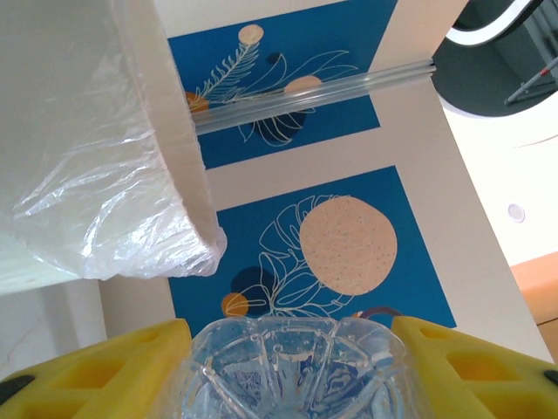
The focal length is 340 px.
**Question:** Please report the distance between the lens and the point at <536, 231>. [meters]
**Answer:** 2.036 m

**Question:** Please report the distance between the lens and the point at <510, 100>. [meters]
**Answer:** 2.199 m

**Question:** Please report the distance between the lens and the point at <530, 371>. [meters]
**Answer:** 0.063 m

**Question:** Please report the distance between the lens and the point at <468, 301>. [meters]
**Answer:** 0.807 m

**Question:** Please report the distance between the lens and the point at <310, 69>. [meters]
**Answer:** 0.817 m

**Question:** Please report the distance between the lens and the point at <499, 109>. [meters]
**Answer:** 2.245 m

